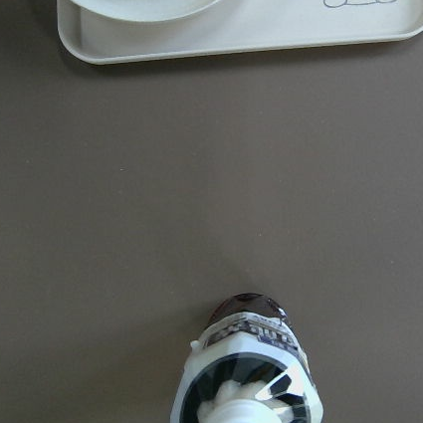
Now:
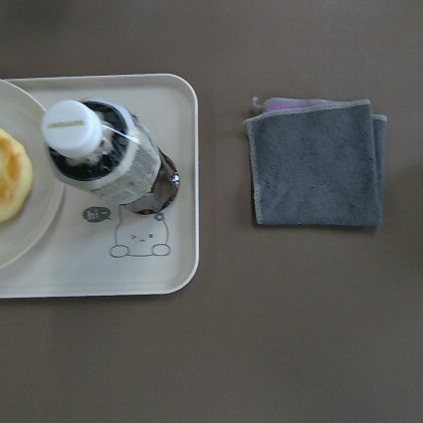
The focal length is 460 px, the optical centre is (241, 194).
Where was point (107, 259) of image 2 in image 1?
[323, 10]
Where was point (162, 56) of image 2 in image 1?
out of view
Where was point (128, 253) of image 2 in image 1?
[347, 2]
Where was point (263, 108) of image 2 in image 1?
out of view
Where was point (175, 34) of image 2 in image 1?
out of view
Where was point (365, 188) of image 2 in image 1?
out of view
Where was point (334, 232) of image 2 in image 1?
out of view
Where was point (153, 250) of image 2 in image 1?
out of view
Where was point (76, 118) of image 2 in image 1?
out of view
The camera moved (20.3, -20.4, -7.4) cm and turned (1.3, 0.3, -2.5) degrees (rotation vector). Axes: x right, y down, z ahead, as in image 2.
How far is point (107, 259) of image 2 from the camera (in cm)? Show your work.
In image 1: (323, 10)
Lens distortion: small
Corrected for the turn = (323, 10) rotated by (-1.3, -0.3, 2.5) degrees = (327, 26)
Parallax in y = 26 - 259 = -233 px
Pixels from centre = 26 - 194 = -168 px
Depth = (focal length · move down - pixels from centre · move ahead) / parallax = (460 · (-20.4) - (-168) · (-7.4)) / (-233) = (-9384 - 1243.2) / (-233) = -10627.2 / (-233) = 45.6 cm
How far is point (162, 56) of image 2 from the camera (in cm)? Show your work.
In image 1: out of view, so can't triangulate
Estimated depth ≈ 48.3 cm
